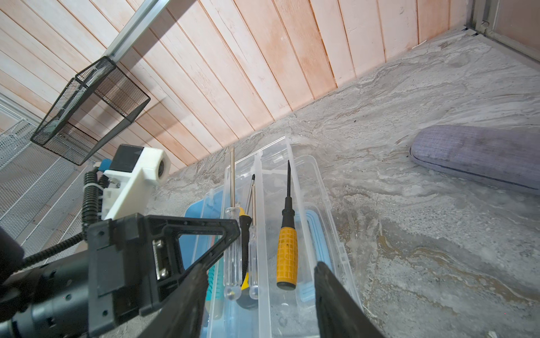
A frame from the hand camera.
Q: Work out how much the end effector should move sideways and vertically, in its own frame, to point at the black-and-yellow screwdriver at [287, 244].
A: 0.035 metres to the right and 0.072 metres down.
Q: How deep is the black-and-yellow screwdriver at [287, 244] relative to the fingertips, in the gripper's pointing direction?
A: 0.081 metres.
